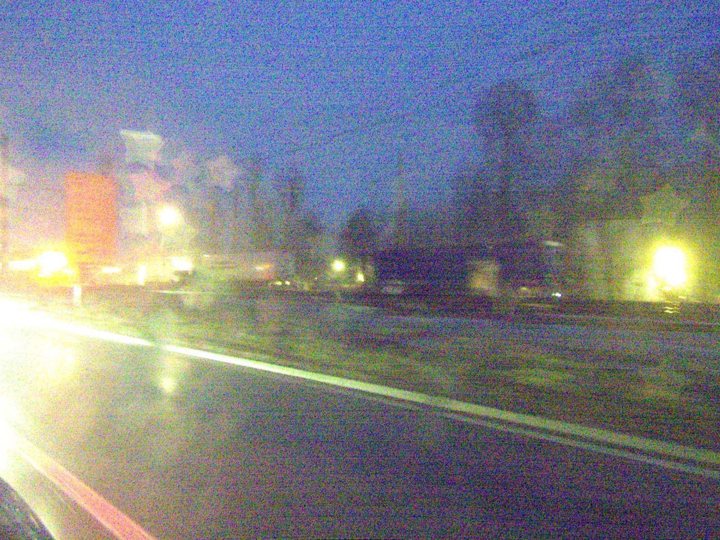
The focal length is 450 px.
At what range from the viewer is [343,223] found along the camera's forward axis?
184 ft

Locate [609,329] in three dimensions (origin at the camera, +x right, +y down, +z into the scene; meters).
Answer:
(4.55, 1.06, 8.21)

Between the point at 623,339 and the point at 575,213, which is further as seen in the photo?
the point at 575,213

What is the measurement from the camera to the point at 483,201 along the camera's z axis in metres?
41.4

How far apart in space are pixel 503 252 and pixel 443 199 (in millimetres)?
22447

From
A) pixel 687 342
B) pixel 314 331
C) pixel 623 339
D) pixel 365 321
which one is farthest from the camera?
pixel 365 321

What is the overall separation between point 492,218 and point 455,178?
5.91 m

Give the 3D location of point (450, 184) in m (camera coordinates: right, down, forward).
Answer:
(8.97, -8.27, 44.66)

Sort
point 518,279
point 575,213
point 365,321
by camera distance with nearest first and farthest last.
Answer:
point 365,321 < point 518,279 < point 575,213

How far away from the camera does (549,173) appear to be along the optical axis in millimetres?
41174

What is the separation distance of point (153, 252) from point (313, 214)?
4023cm

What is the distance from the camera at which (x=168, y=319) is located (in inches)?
495

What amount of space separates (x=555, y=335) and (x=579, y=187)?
31178mm

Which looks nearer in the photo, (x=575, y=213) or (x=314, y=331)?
(x=314, y=331)

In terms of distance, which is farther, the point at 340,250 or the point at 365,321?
the point at 340,250

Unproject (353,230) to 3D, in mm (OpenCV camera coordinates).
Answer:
(-772, -4517, 52164)

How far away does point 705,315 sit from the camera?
8.99 m

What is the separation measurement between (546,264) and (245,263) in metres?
30.9

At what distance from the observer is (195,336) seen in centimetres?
944

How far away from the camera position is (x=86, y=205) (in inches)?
686

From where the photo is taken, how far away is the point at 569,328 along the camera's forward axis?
8577mm

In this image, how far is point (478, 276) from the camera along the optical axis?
89.3ft

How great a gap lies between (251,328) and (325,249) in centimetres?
4669
